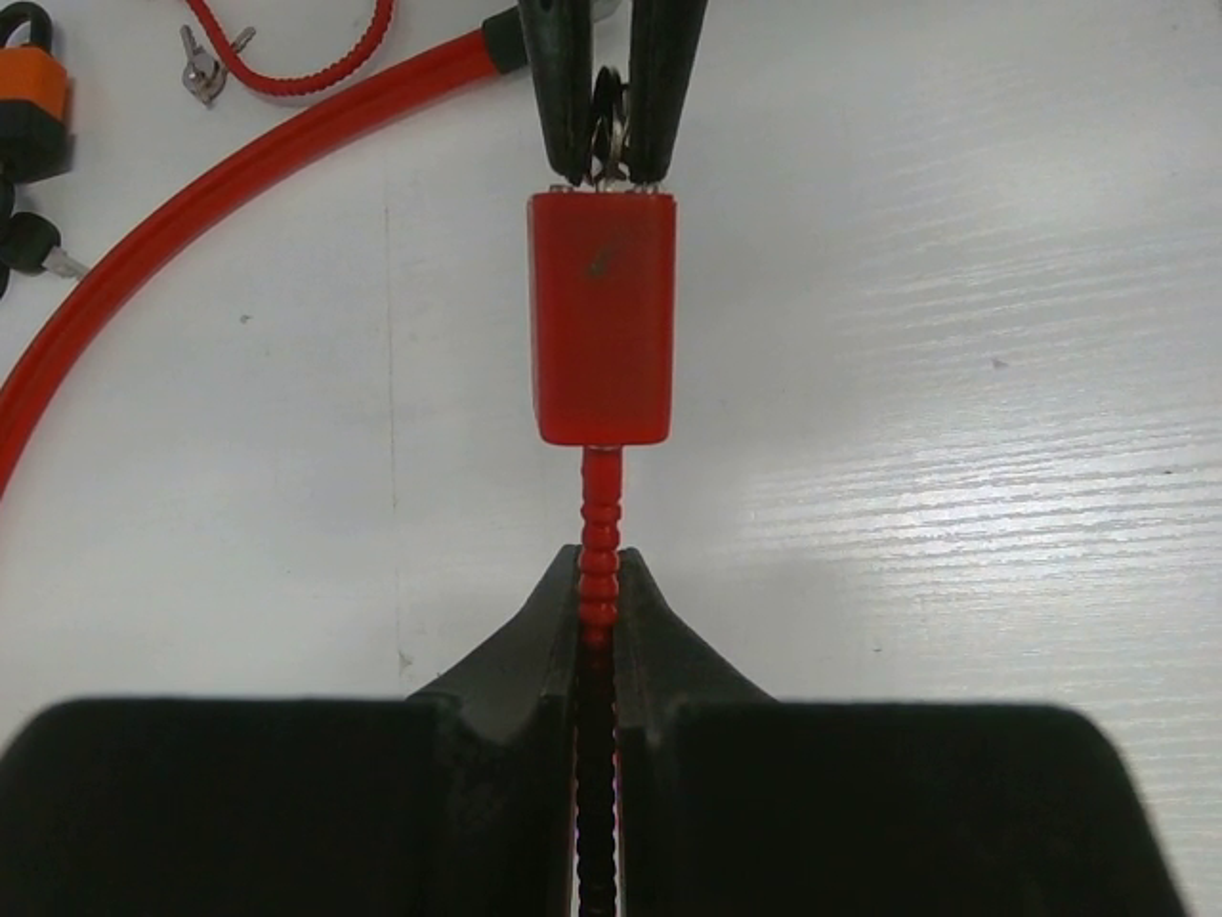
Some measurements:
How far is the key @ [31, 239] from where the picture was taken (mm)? 275 mm, roughly.
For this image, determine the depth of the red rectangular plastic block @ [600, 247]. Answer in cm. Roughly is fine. Roughly 9 cm from the viewpoint.
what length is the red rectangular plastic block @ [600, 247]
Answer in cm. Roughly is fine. 3 cm or so.
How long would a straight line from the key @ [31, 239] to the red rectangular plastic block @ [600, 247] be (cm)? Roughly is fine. 29 cm or so.
